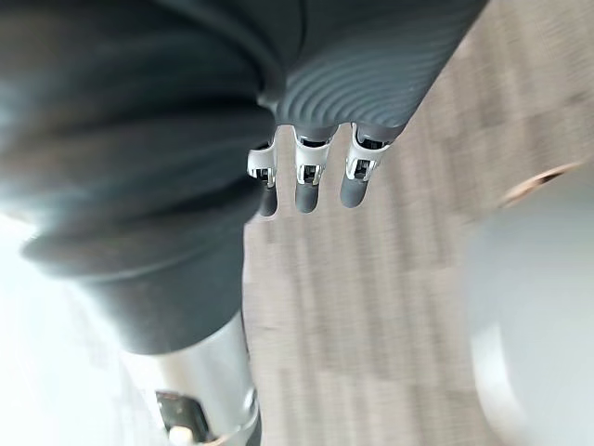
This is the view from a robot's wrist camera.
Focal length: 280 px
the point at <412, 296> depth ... 54.7 cm
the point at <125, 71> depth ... 3.8 cm
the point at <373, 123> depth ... 9.7 cm
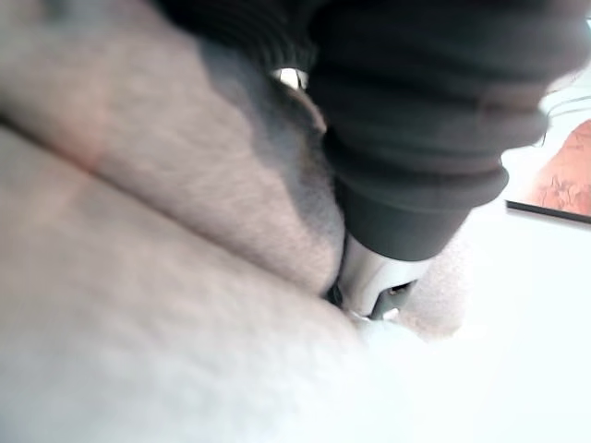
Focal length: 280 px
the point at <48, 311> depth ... 7.0 cm
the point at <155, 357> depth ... 7.8 cm
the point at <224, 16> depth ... 9.5 cm
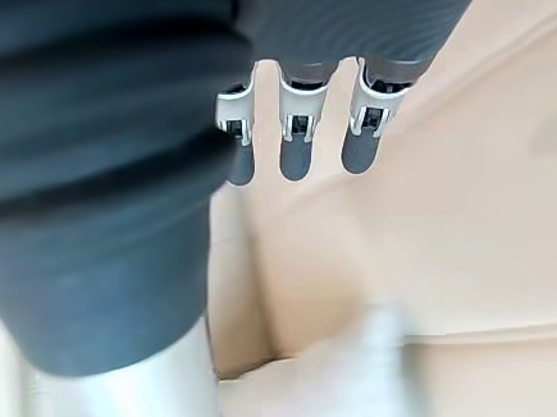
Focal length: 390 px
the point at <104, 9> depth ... 4.2 cm
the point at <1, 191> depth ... 5.2 cm
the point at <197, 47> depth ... 4.9 cm
